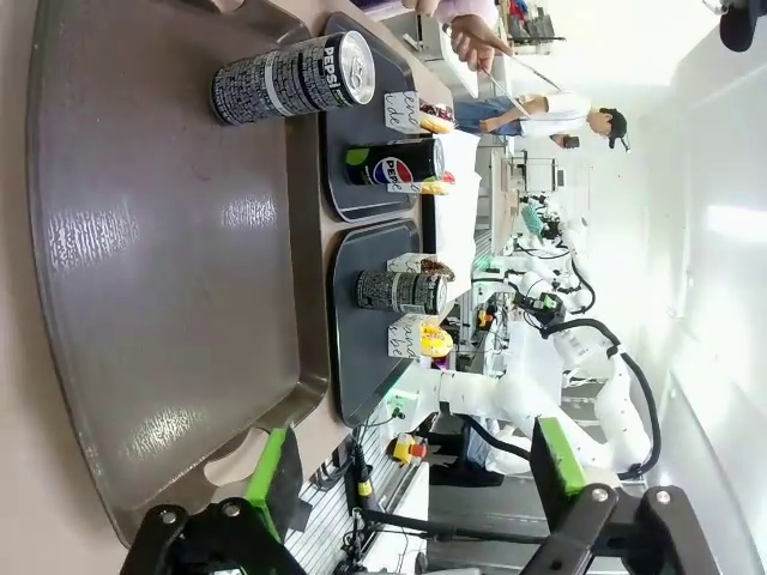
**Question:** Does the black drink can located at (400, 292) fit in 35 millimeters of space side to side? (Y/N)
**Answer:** N

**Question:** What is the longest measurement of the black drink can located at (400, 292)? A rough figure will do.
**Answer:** 122 millimeters

